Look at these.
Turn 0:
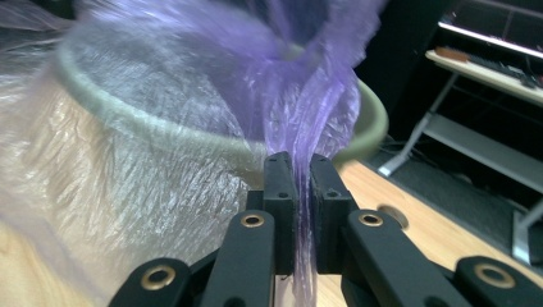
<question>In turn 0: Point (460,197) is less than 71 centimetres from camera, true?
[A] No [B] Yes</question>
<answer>A</answer>
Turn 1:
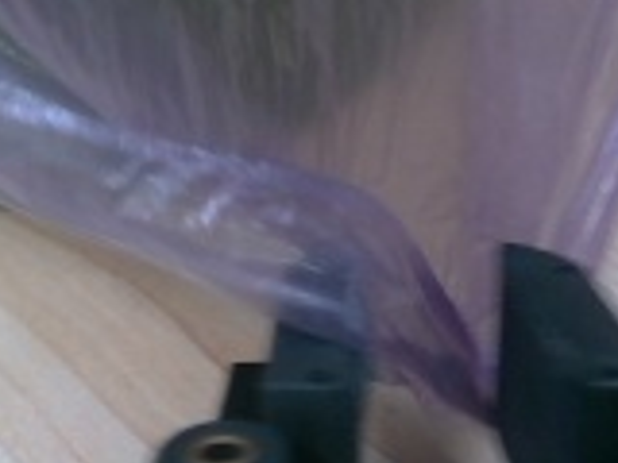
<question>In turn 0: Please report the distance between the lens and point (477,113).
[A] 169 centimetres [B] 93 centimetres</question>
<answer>A</answer>
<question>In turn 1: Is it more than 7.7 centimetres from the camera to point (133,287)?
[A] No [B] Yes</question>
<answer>B</answer>
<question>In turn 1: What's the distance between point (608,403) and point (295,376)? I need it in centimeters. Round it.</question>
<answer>3 centimetres</answer>
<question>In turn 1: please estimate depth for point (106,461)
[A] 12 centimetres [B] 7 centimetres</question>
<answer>A</answer>
